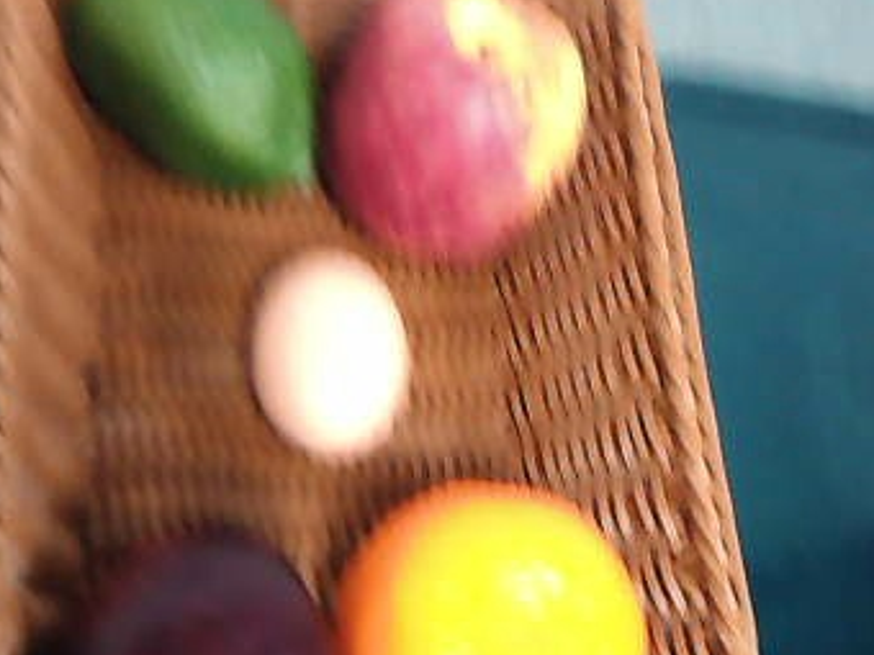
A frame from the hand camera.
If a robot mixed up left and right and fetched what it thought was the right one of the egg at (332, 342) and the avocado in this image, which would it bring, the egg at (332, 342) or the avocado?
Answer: The avocado.
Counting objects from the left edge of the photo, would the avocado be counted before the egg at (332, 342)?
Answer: Yes.
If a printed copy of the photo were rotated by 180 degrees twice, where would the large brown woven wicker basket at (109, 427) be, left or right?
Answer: Left.
